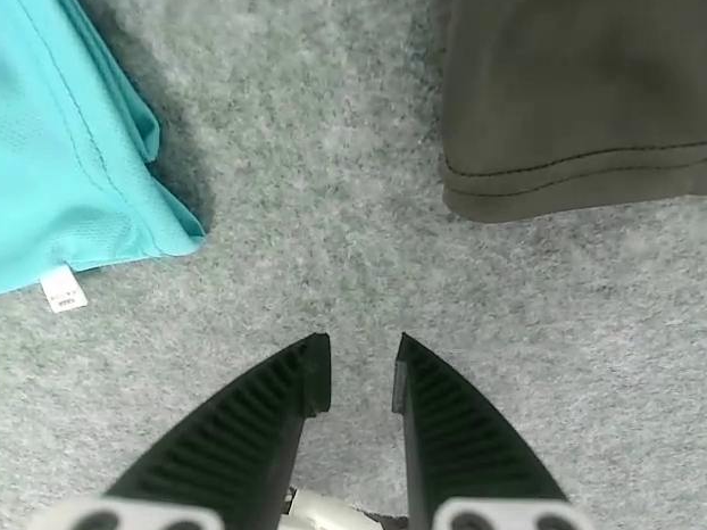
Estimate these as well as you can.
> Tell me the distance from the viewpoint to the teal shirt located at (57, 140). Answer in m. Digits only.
0.147
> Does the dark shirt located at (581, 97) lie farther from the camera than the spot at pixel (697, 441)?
No.
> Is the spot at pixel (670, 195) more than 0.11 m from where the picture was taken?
Yes.
